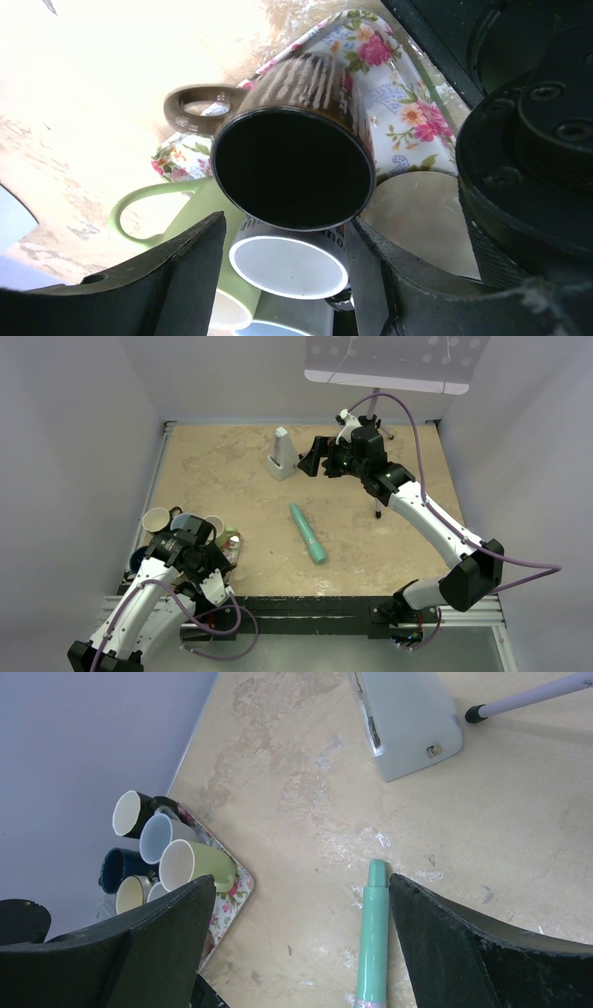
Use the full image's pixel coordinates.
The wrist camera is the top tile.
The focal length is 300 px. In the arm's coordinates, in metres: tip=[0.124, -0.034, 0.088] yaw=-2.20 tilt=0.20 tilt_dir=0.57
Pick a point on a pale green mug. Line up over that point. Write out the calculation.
Pale green mug: at (195, 206)
Where the gripper would land: (284, 219)
Error right in the picture ≈ -0.070 m
Error up in the picture ≈ -0.041 m (measured parallel to the ground, though from here the point appears above the landing spot)
Picture right, in the arm's axes = (cos(yaw), sin(yaw)) = (cos(-2.20), sin(-2.20)) = (-0.589, -0.808)
Picture up, in the arm's axes = (-sin(yaw), cos(yaw)) = (0.808, -0.589)
Move = error right × picture right + error up × picture up = -0.070 × (-0.589, -0.808) + (-0.041) × (0.808, -0.589) = (0.008, 0.081) m
New position = tip + move = (0.124, -0.034) + (0.008, 0.081) = (0.132, 0.047) m
Distance to move = √(0.008² + 0.081²) = 0.081 m
Already lined up (within 0.02 m)? 0.081 ≥ 0.02, so no
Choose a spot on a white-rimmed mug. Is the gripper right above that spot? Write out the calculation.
White-rimmed mug: at (290, 263)
Where the gripper would land: (284, 219)
Error right in the picture ≈ 0.004 m
Error up in the picture ≈ -0.028 m
Picture right, in the arm's axes = (cos(yaw), sin(yaw)) = (cos(-2.20), sin(-2.20)) = (-0.589, -0.808)
Picture up, in the arm's axes = (-sin(yaw), cos(yaw)) = (0.808, -0.589)
Move = error right × picture right + error up × picture up = 0.004 × (-0.589, -0.808) + (-0.028) × (0.808, -0.589) = (-0.025, 0.013) m
New position = tip + move = (0.124, -0.034) + (-0.025, 0.013) = (0.099, -0.021) m
Distance to move = √((-0.025)² + 0.013²) = 0.028 m
Lined up (within 0.02 m)? 0.028 ≥ 0.02, so no
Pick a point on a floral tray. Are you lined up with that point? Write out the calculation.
Floral tray: at (412, 133)
Where the gripper would land: (284, 219)
Error right in the picture ≈ 0.067 m
Error up in the picture ≈ 0.005 m
Picture right, in the arm's axes = (cos(yaw), sin(yaw)) = (cos(-2.20), sin(-2.20)) = (-0.589, -0.808)
Picture up, in the arm's axes = (-sin(yaw), cos(yaw)) = (0.808, -0.589)
Move = error right × picture right + error up × picture up = 0.067 × (-0.589, -0.808) + 0.005 × (0.808, -0.589) = (-0.035, -0.057) m
New position = tip + move = (0.124, -0.034) + (-0.035, -0.057) = (0.089, -0.091) m
Distance to move = √((-0.035)² + (-0.057)²) = 0.067 m
Lined up (within 0.02 m)? 0.067 ≥ 0.02, so no
